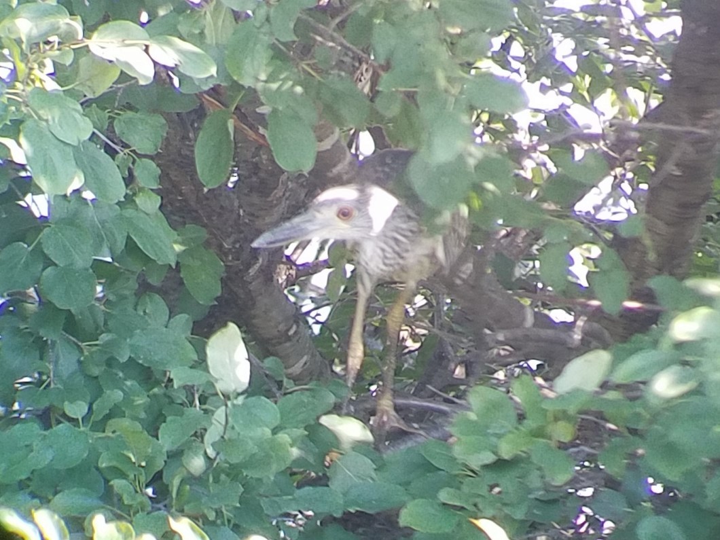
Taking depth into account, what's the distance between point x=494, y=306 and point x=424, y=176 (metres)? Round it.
0.4

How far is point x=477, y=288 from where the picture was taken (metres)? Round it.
1.4

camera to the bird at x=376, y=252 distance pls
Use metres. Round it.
1.4

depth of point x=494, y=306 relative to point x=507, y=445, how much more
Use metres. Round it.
0.4

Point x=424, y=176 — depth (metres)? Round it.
1.0

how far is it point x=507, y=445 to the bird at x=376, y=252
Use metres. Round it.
0.5

